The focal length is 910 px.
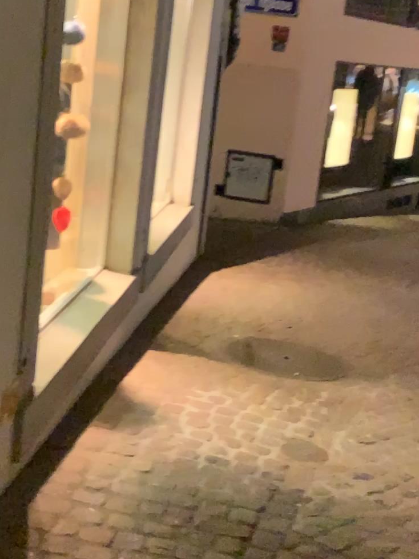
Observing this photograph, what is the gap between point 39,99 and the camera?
2596 mm

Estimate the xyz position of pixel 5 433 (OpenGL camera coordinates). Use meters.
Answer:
(-0.62, -0.46, -2.79)

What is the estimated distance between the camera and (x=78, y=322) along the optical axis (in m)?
3.82

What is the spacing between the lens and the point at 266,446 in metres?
3.59

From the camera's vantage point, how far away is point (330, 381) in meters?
4.51

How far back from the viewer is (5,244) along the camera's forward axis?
8.20 ft

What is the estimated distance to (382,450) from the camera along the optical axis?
3655 millimetres

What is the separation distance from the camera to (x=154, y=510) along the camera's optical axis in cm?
293

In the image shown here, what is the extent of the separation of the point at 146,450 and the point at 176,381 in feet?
2.71

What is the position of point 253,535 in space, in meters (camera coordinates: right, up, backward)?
(0.14, -0.79, -2.86)

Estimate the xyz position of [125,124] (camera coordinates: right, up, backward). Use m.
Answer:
(-0.42, 0.76, -4.46)

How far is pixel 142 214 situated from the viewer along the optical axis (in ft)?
15.2

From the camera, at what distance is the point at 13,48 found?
90.9 inches
